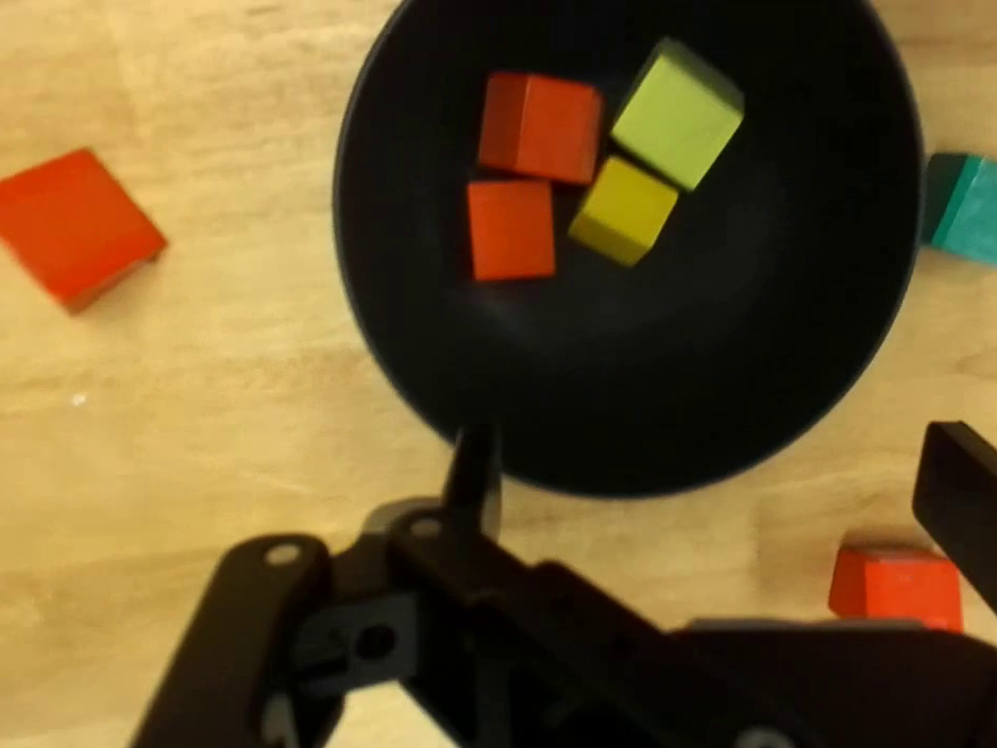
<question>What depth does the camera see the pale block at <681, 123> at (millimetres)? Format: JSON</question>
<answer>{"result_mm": 243}</answer>
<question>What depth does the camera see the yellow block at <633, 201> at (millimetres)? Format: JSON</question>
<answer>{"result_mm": 260}</answer>
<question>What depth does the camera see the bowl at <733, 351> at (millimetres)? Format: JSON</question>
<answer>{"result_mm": 283}</answer>
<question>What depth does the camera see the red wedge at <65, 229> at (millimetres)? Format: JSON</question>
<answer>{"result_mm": 248}</answer>
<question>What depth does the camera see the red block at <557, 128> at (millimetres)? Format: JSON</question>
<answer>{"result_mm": 240}</answer>
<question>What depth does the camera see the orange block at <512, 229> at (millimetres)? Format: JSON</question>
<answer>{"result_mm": 260}</answer>
